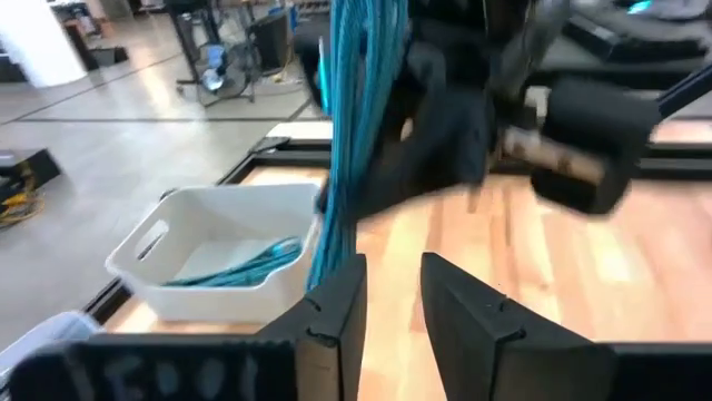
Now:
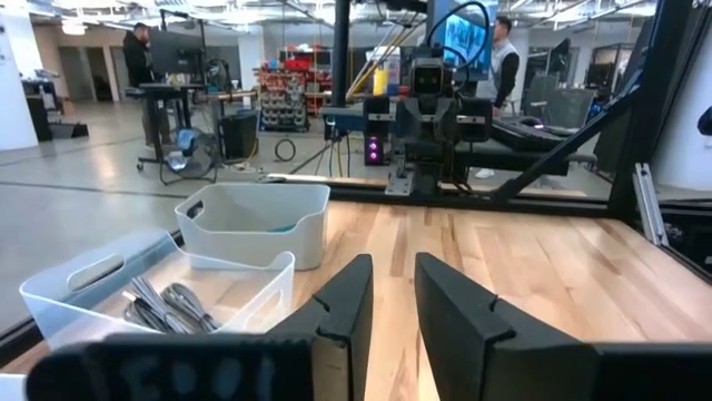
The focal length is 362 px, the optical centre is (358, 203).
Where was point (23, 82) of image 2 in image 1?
[57, 8]
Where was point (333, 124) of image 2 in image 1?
hidden
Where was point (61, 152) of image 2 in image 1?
[110, 79]
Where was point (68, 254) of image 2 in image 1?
[129, 190]
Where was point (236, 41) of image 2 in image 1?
out of view
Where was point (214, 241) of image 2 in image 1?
[170, 293]
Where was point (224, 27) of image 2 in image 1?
out of view
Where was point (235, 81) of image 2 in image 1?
out of view
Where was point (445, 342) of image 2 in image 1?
on the gripper
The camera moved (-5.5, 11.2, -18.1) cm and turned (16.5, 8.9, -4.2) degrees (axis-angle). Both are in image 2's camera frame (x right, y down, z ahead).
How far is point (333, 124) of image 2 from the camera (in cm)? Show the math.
Same point in image 1: hidden, so can't triangulate
Depth by eye: about 112.2 cm
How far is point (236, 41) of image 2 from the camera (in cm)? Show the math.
Same point in image 1: out of view, so can't triangulate
Depth by eye: about 485.1 cm
